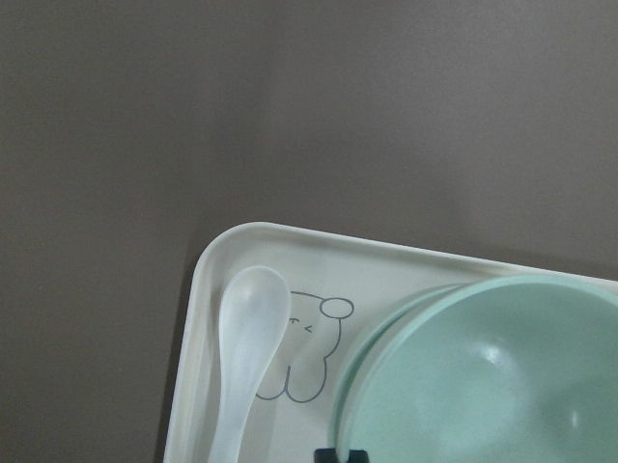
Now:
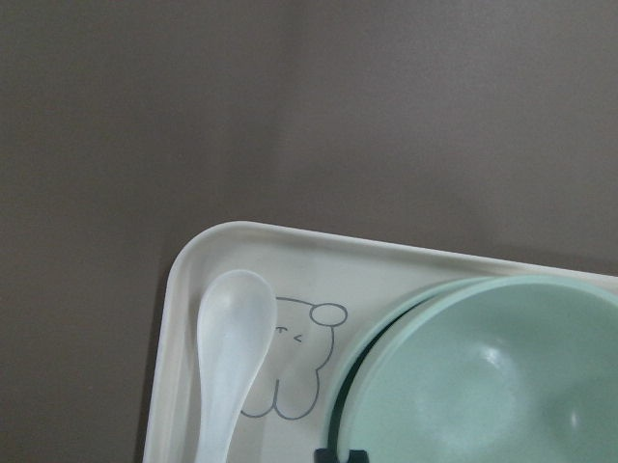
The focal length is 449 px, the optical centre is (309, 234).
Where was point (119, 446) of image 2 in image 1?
[145, 423]
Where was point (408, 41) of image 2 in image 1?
[415, 59]
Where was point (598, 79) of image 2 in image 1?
[590, 96]
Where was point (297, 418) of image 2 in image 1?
[306, 401]
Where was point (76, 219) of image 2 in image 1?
[110, 217]
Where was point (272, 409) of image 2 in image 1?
[284, 392]
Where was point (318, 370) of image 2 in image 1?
[326, 358]
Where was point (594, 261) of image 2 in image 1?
[582, 264]
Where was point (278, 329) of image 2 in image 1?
[291, 320]
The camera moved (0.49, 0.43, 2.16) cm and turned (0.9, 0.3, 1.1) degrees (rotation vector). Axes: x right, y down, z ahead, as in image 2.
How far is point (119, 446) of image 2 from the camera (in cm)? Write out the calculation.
Match in image 1: (145, 423)
Lens distortion: small
With the camera's turn undone = (145, 423) rotated by (-0.9, -0.3, -1.1) degrees = (145, 435)
Disparity in x = 145 - 119 = 26 px
Pixels from centre = 145 - 309 = -164 px
Depth = (focal length · move right - pixels from centre · move ahead) / disparity = (449 · 0.49 - (-164) · 2.16) / 26 = (220.01 - (-354.24)) / 26 = 574.25 / 26 = 22.1 cm
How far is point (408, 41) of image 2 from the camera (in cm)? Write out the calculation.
Match in image 1: (415, 59)
Lens distortion: small
With the camera's turn undone = (415, 59) rotated by (-0.9, -0.3, -1.1) degrees = (409, 65)
Disparity in y = 65 - 41 = 24 px
Pixels from centre = 65 - 234 = -169 px
Depth = (focal length · move down - pixels from centre · move ahead) / disparity = (449 · 0.43 - (-169) · 2.16) / 24 = (193.07 - (-365.04)) / 24 = 558.11 / 24 = 23.3 cm
